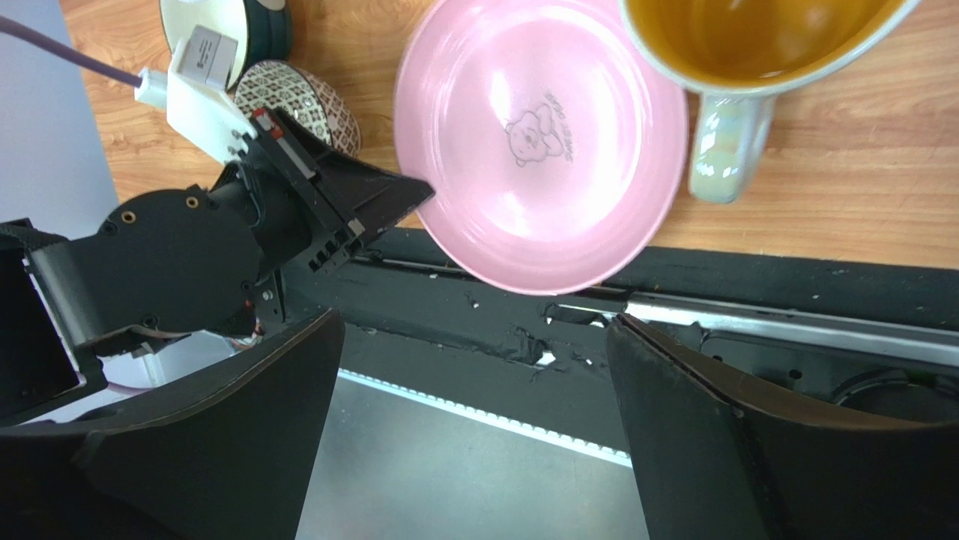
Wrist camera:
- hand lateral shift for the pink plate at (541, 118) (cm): right 4.4
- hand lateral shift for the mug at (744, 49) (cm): right 14.0
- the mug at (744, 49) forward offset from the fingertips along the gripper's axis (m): 0.162
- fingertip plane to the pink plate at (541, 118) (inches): 7.6
